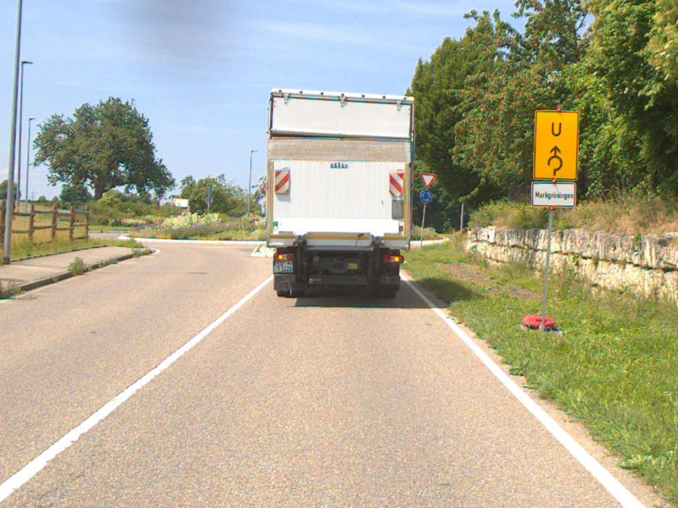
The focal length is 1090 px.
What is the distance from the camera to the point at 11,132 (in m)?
26.9

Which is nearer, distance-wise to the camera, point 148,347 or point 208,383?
point 208,383

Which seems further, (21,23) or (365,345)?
(21,23)

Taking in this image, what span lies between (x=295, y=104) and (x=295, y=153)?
0.82 meters

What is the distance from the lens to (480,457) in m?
7.29

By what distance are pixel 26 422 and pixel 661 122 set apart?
1612 cm

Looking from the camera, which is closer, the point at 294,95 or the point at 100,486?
the point at 100,486

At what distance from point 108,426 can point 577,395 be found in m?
3.92

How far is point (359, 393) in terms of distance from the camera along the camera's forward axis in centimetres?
992

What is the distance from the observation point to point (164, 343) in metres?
13.7

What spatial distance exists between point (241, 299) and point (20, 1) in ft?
36.0

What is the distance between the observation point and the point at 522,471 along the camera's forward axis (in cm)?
685

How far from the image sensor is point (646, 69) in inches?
733

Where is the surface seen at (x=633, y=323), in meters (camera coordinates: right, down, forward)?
(4.28, 0.96, 15.71)

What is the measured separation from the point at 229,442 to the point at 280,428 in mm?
548

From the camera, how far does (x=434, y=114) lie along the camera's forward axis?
172ft

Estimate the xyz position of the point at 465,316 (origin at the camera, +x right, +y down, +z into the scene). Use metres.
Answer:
(2.02, 0.95, 17.27)

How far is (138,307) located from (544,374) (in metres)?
9.68

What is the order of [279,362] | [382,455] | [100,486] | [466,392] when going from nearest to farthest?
[100,486] → [382,455] → [466,392] → [279,362]

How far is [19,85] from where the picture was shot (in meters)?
27.2

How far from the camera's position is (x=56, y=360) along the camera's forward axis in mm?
11823

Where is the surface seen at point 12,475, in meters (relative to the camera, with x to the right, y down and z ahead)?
(-1.97, 1.27, 6.68)

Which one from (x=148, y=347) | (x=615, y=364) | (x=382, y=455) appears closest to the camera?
(x=382, y=455)
